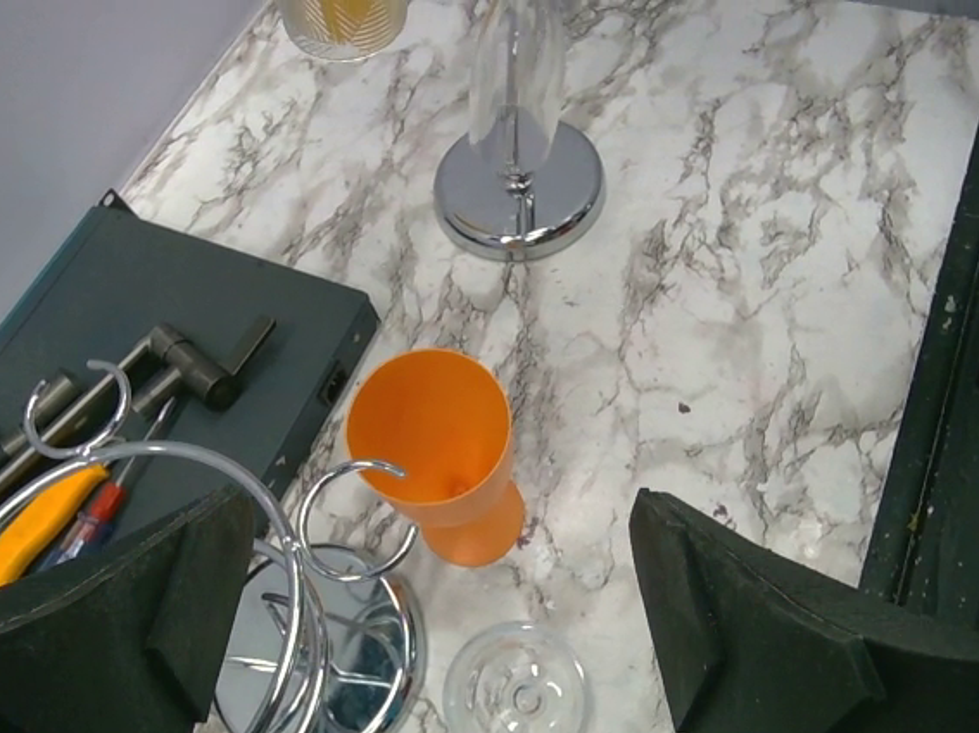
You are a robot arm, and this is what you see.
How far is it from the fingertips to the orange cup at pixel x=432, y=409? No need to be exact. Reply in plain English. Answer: The orange cup at pixel x=432, y=409 is located 10 inches from the end effector's fingertips.
